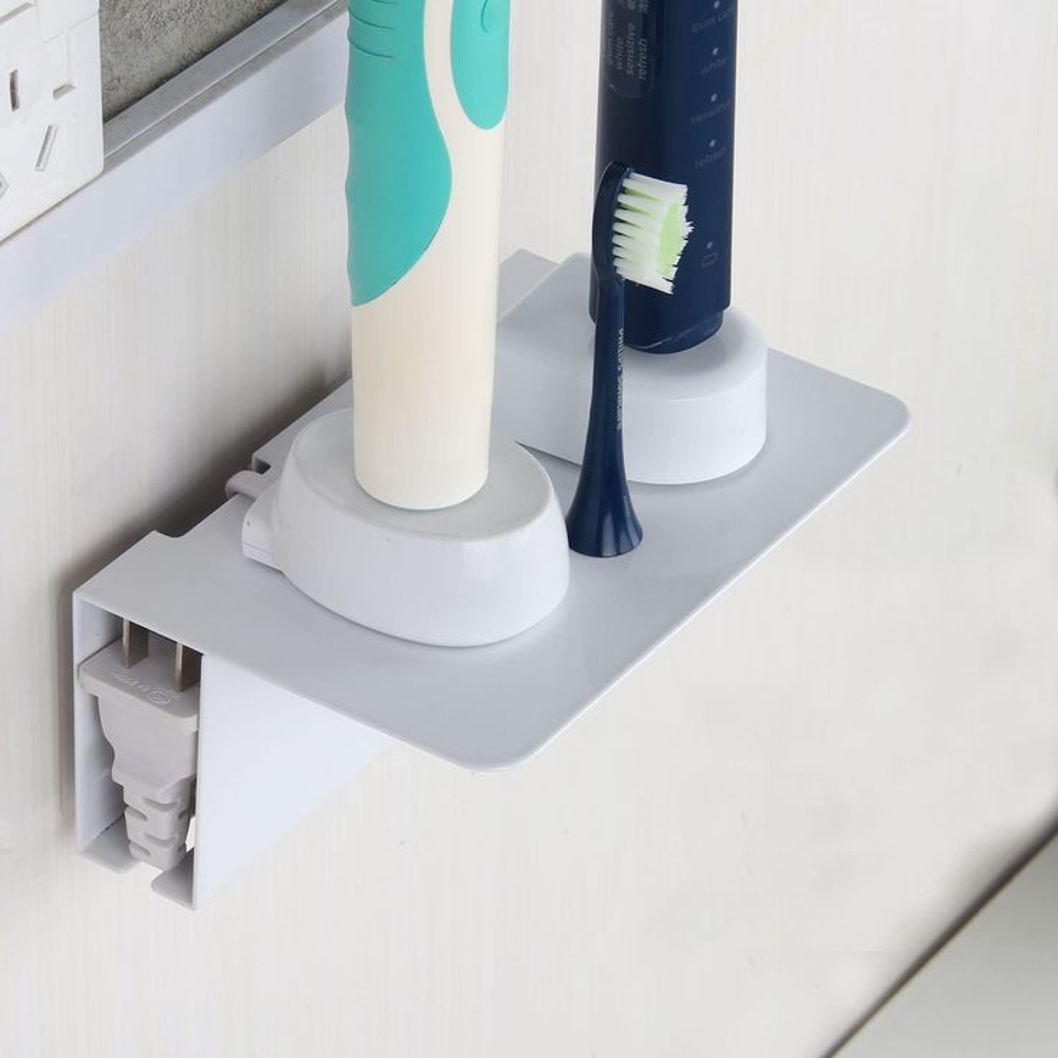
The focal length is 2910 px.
> Report the depth value at the wall-mounted toothbrush holder @ (x=407, y=690). (in mm) No need to be exact. Tell me briefly.
Depth: 565 mm.
> How much distance lies between the wall-mounted toothbrush holder @ (x=407, y=690) and the white electrical plug @ (x=150, y=736), point to point? (in mm) No need to be exact. Tell me briefly.
Roughly 72 mm in a straight line.
> How far into the scene is the spot at (x=368, y=48), counting from the camera? (in mm) No need to be exact. Tell me briefly.
519 mm.
